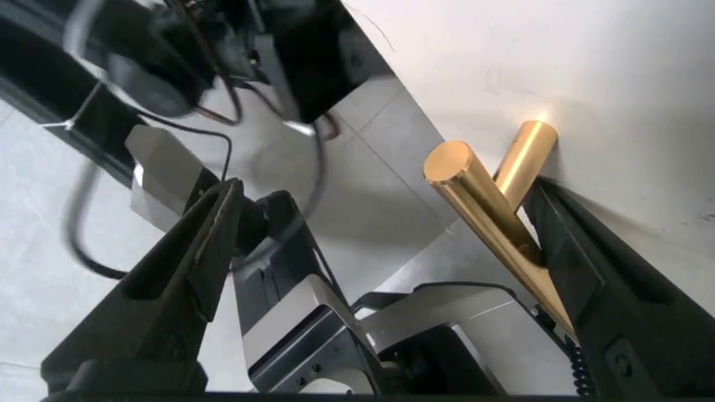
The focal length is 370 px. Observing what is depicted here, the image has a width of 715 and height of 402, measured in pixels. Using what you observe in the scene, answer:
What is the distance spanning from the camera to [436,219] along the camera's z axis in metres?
0.88

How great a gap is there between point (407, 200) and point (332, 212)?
0.17 metres

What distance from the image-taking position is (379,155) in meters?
0.71

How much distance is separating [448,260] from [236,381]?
60.9 centimetres

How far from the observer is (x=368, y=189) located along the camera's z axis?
0.76m

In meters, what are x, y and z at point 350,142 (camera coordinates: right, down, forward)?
(-0.010, -0.107, 0.677)

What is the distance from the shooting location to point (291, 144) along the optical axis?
645 millimetres

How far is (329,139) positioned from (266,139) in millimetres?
111

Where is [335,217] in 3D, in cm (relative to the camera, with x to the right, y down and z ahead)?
(-4.3, 3.6, 78.1)

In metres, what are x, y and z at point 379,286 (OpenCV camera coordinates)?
(0.063, 0.231, 0.977)

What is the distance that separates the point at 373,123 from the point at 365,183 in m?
0.14

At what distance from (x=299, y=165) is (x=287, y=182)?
0.04 m

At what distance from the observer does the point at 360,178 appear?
734mm

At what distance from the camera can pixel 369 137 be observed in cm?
68.2

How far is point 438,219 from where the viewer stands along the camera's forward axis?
2.884ft

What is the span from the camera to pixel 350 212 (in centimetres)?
78.4

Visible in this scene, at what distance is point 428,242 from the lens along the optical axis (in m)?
0.92

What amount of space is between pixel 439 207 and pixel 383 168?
0.666ft
